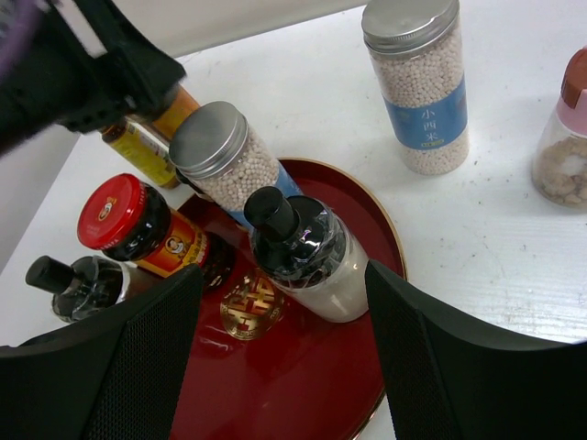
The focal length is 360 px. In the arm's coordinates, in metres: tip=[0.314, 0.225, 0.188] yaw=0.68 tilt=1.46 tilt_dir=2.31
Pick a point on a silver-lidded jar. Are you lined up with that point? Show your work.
Silver-lidded jar: at (413, 36)
Where the gripper would land if lowered vertically: (385, 353)
Gap right in the image ~ 0.076 m
Gap up in the image ~ 0.142 m
Image right, in the arm's axes = (cos(yaw), sin(yaw)) = (cos(0.68), sin(0.68)) = (0.778, 0.629)
Image up, in the arm's axes = (-sin(yaw), cos(yaw)) = (-0.629, 0.778)
Move = gap right * image right + gap up * image up = 0.076 * (0.778, 0.629) + 0.142 * (-0.629, 0.778) = (-0.030, 0.158) m
New position = tip + move = (0.314, 0.225) + (-0.030, 0.158) = (0.284, 0.383) m
Distance to move = sqrt((-0.030)**2 + 0.158**2) = 0.161 m
Lined up (within 0.02 m)? 0.161 >= 0.02, so no
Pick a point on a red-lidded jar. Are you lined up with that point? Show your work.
Red-lidded jar: at (127, 222)
Where the gripper would land if lowered vertically: (385, 353)
Gap right in the image ~ -0.146 m
Gap up in the image ~ 0.082 m
Image right, in the arm's axes = (cos(yaw), sin(yaw)) = (cos(0.68), sin(0.68)) = (0.778, 0.629)
Image up, in the arm's axes = (-sin(yaw), cos(yaw)) = (-0.629, 0.778)
Move = gap right * image right + gap up * image up = -0.146 * (0.778, 0.629) + 0.082 * (-0.629, 0.778) = (-0.165, -0.028) m
New position = tip + move = (0.314, 0.225) + (-0.165, -0.028) = (0.149, 0.197) m
Distance to move = sqrt((-0.165)**2 + (-0.028)**2) = 0.167 m
Lined up (within 0.02 m)? 0.167 >= 0.02, so no
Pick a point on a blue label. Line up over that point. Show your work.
Blue label: at (428, 127)
Where the gripper would land if lowered vertically: (385, 353)
Gap right in the image ~ 0.072 m
Gap up in the image ~ 0.143 m
Image right, in the arm's axes = (cos(yaw), sin(yaw)) = (cos(0.68), sin(0.68)) = (0.778, 0.629)
Image up, in the arm's axes = (-sin(yaw), cos(yaw)) = (-0.629, 0.778)
Move = gap right * image right + gap up * image up = 0.072 * (0.778, 0.629) + 0.143 * (-0.629, 0.778) = (-0.034, 0.157) m
New position = tip + move = (0.314, 0.225) + (-0.034, 0.157) = (0.280, 0.382) m
Distance to move = sqrt((-0.034)**2 + 0.157**2) = 0.161 m
Lined up already (within 0.02 m)? 0.161 >= 0.02, so no
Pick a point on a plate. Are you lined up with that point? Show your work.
Plate: at (273, 371)
Where the gripper would land if lowered vertically: (385, 353)
Gap right in the image ~ -0.097 m
Gap up in the image ~ -0.004 m
Image right, in the arm's axes = (cos(yaw), sin(yaw)) = (cos(0.68), sin(0.68)) = (0.778, 0.629)
Image up, in the arm's axes = (-sin(yaw), cos(yaw)) = (-0.629, 0.778)
Move = gap right * image right + gap up * image up = -0.097 * (0.778, 0.629) + (-0.004) * (-0.629, 0.778) = (-0.073, -0.064) m
New position = tip + move = (0.314, 0.225) + (-0.073, -0.064) = (0.241, 0.161) m
Distance to move = sqrt((-0.073)**2 + (-0.064)**2) = 0.097 m
Lined up (within 0.02 m)? 0.097 >= 0.02, so no
